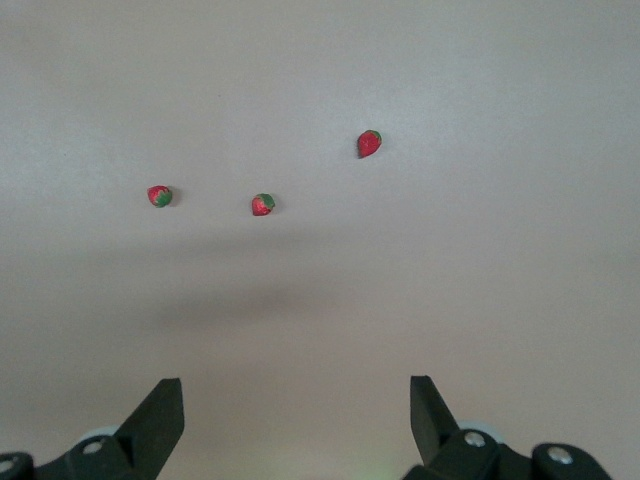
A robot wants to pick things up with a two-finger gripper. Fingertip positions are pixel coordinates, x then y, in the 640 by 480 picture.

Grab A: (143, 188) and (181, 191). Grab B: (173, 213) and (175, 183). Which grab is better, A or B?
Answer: A

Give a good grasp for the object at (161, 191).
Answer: [[159, 179], [166, 212]]

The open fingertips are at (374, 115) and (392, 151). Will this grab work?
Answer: No

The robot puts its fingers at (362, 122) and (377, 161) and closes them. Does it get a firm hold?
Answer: Yes

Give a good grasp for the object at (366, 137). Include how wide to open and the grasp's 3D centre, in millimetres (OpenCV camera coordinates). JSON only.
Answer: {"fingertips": [[358, 126], [378, 157]], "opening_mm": 53, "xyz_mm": [67, -144, 563]}

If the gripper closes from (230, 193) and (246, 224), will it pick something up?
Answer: No

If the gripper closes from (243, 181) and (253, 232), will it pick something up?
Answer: No

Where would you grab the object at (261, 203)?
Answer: [[254, 188], [271, 219]]

